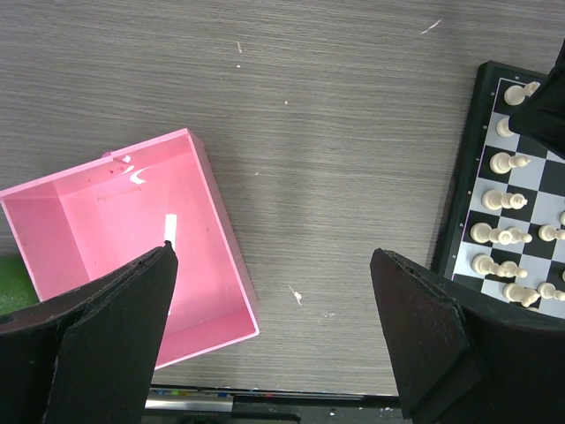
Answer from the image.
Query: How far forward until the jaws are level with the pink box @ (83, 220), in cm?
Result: 12.3 cm.
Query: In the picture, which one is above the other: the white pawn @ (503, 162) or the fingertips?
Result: The white pawn @ (503, 162).
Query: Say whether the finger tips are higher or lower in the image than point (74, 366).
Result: Higher.
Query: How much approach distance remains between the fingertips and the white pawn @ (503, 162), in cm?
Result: 15.9 cm.
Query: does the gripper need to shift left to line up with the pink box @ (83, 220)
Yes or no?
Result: Yes.
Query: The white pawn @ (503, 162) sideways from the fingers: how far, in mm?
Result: Right: 211 mm.
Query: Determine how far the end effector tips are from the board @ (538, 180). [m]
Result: 0.314 m.
